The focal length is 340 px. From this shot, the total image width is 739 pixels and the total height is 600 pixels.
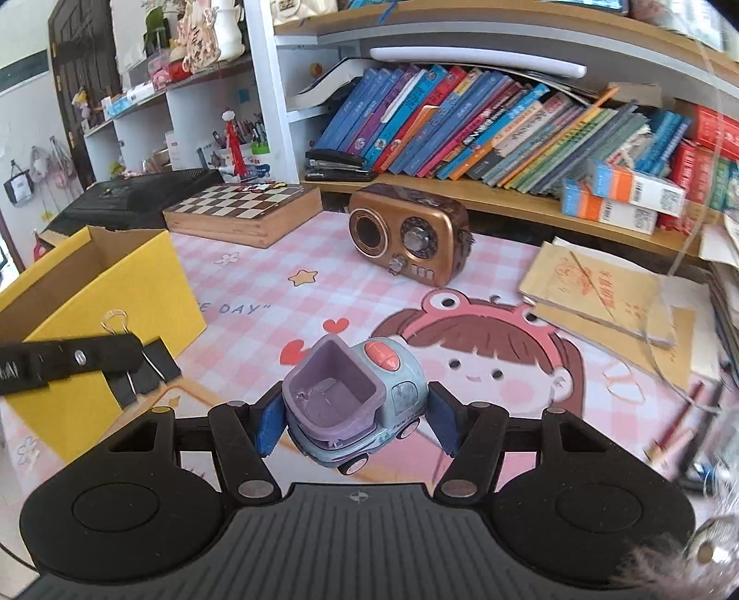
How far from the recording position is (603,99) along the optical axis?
303 millimetres

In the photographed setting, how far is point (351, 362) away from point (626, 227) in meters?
0.457

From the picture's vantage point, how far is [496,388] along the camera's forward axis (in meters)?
0.247

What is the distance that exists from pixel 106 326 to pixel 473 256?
0.395 m

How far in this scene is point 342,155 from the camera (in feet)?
1.802

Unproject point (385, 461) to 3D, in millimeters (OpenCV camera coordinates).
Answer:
(20, 103, 212)

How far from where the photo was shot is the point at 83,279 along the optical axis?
377 mm

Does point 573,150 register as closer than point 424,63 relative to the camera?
Yes

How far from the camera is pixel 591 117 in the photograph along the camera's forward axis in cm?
33.6

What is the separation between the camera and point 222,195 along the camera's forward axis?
1.890 ft

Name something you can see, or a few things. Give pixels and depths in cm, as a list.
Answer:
- chessboard (240, 207): 49.5 cm
- little toy car (355, 406): 11.1 cm
- radio (407, 235): 32.9 cm
- clip (151, 366): 16.4 cm

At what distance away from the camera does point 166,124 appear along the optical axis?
39.60 inches

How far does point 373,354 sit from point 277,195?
1.521ft

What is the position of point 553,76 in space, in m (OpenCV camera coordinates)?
(0.278, -0.324, 0.346)

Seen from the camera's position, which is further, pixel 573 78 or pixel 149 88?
pixel 149 88

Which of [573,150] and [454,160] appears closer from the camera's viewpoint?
[573,150]

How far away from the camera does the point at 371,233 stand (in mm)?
374

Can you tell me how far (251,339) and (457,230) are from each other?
0.730 ft
